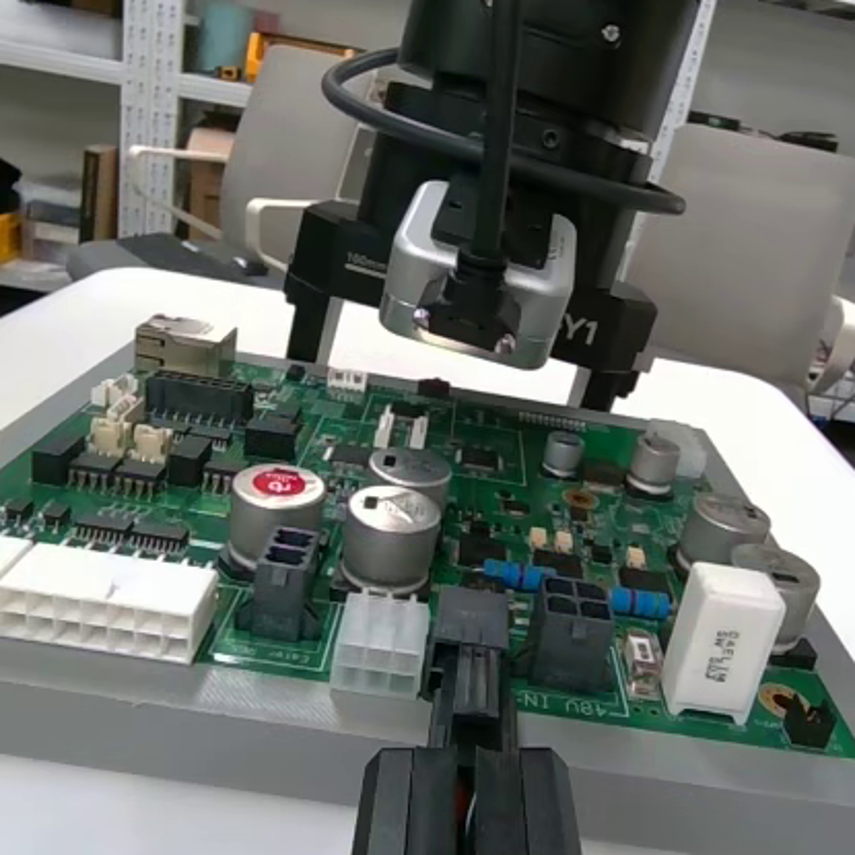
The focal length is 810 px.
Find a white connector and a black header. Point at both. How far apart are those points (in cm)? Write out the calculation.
White connector: at (375, 656), depth ≈ 12.9 cm
Black header: at (464, 619), depth ≈ 13.5 cm
Difference across the image ≈ 1.5 cm
Depth difference = 13.5 − 12.9 = 0.6 cm
Total distance = √(difference across the image² + depth difference²) = √(1.5² + 0.6²) = 1.6 cm
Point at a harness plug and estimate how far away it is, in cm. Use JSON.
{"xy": [468, 689], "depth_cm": 12.2}
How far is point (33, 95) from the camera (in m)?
2.498
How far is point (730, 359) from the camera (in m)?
1.726
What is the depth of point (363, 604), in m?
0.138
